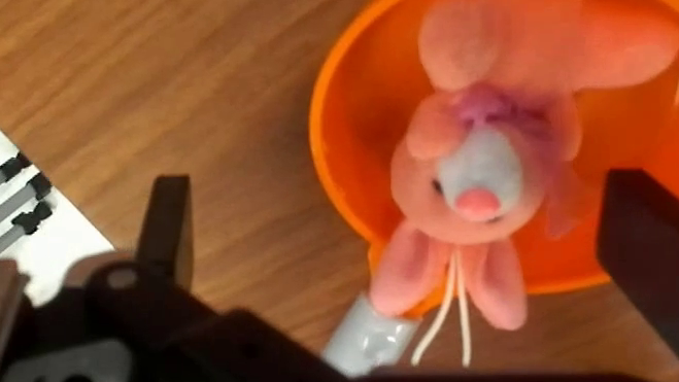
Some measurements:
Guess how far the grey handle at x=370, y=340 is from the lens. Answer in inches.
roughly 8.6 inches
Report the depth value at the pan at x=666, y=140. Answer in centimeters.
roughly 18.4 centimeters
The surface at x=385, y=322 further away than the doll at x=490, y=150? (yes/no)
yes
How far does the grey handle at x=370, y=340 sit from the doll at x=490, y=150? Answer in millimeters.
roughly 81 millimeters
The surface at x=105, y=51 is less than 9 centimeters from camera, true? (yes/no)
no
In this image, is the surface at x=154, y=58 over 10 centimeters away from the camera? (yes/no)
yes
